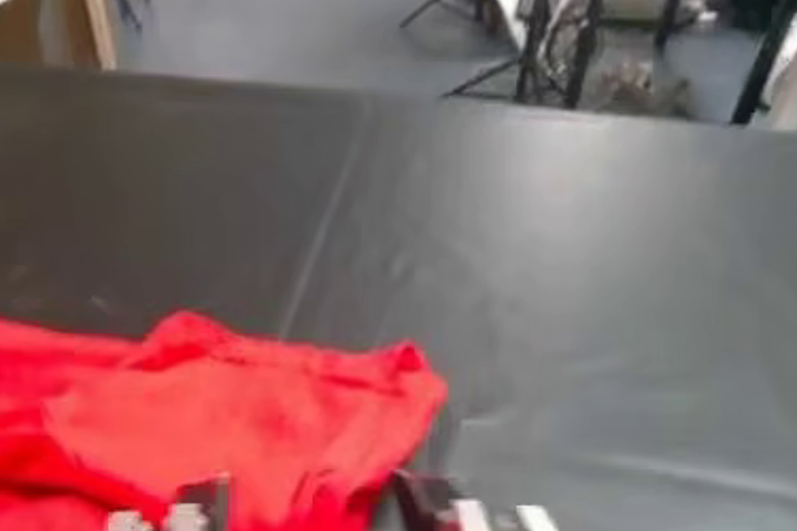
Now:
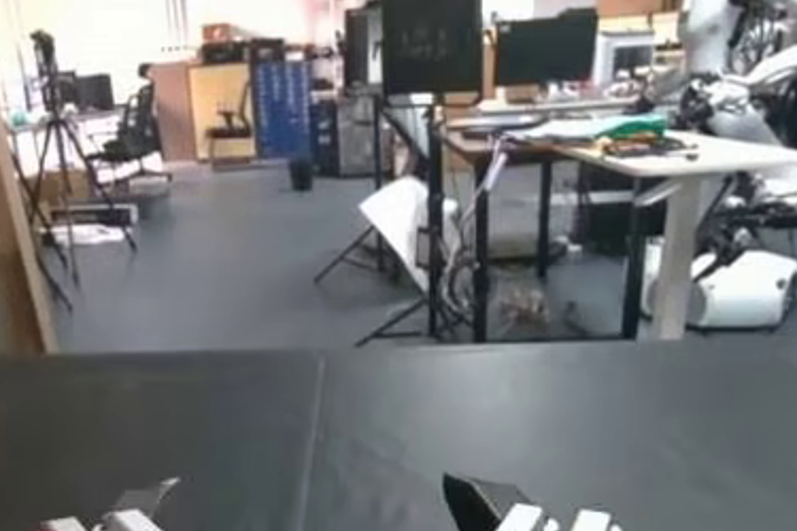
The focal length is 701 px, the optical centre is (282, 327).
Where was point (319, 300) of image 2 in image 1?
[402, 46]
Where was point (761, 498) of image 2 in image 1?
[795, 309]
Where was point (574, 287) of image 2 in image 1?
[694, 64]
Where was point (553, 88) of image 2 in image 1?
out of view
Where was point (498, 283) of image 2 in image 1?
[605, 49]
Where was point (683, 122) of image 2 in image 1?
out of view
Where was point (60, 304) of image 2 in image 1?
[128, 21]
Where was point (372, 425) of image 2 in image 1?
[408, 182]
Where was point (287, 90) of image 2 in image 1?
out of view
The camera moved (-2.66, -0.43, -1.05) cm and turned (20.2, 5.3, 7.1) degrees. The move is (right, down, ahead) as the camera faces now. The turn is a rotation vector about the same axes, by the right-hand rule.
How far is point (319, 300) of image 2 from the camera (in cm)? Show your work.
Same point in image 1: (402, 46)
Lens distortion: small
With the camera's turn undone = (402, 46) rotated by (-20.2, -5.3, -7.1) degrees = (311, 300)
Disparity in x = 311 - 319 = -8 px, too small to triangulate
Depth by eye ≈ 332.9 cm
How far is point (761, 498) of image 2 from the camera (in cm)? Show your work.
Same point in image 1: (795, 309)
Lens distortion: small
With the camera's turn undone = (795, 309) rotated by (-20.2, -5.3, -7.1) degrees = (727, 497)
Disparity in x = 727 - 761 = -34 px
Pixels from centre = 727 - 282 = 445 px
Depth = (focal length · move right - pixels from centre · move ahead) / disparity = (701 · (-2.66) - 445 · (-1.05)) / (-34) = (-1864.66 - (-467.25)) / (-34) = -1397.41 / (-34) = 41.1 cm
